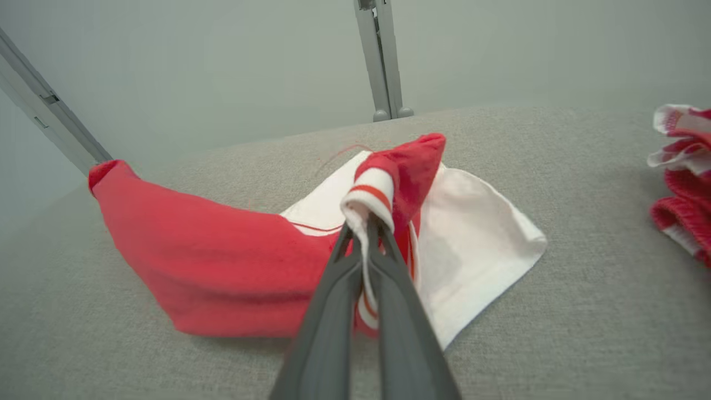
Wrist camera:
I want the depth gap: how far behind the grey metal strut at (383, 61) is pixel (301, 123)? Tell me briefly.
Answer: 128 mm behind.
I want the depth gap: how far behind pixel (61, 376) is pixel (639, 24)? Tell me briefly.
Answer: 328 mm behind.
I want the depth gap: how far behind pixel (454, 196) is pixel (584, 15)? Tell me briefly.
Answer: 314 mm behind.
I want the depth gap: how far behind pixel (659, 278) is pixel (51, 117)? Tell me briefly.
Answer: 643 mm behind.
